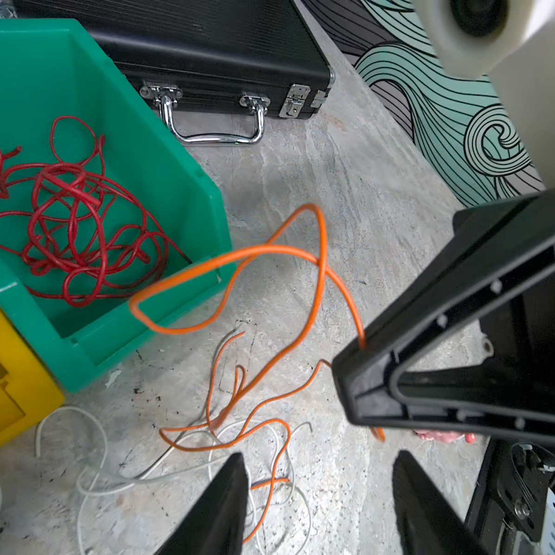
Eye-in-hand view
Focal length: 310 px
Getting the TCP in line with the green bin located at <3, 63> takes 18.2 cm left and 11.5 cm up.
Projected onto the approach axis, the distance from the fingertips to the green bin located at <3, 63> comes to 15.8 cm.
